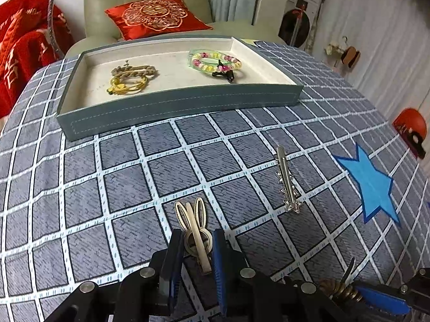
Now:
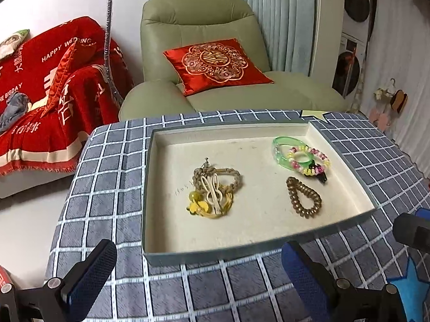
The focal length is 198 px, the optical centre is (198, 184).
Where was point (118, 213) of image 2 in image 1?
[47, 115]
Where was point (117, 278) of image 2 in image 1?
[37, 161]
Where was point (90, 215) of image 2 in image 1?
[23, 122]
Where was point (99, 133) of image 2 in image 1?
[39, 72]
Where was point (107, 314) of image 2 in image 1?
[24, 198]
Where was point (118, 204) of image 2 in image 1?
[48, 109]
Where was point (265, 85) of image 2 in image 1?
[203, 30]
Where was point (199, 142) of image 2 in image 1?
[124, 58]
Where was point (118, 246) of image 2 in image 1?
[42, 137]
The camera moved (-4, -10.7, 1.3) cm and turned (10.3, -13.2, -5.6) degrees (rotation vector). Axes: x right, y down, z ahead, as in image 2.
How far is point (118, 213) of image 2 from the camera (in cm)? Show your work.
Match in image 1: (47, 115)
Lens distortion: too large to triangulate
Depth ≈ 23.9 cm
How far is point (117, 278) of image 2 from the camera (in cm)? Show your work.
Match in image 1: (37, 161)
Lens distortion: too large to triangulate
Depth ≈ 18.1 cm
